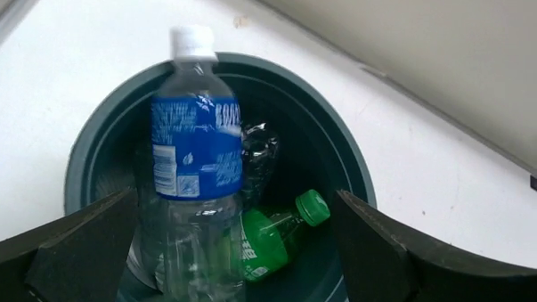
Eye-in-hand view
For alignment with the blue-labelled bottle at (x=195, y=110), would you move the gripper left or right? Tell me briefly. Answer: left
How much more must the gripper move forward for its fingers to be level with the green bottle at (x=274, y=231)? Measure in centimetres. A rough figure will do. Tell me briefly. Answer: 7 cm ahead.
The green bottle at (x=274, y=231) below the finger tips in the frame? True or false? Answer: True.
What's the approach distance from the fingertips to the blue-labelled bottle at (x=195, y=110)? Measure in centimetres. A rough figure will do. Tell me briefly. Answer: Around 9 cm to go.
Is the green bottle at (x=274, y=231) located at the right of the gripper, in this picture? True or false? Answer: true
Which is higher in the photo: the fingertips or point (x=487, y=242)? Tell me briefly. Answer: The fingertips are higher in the photo.
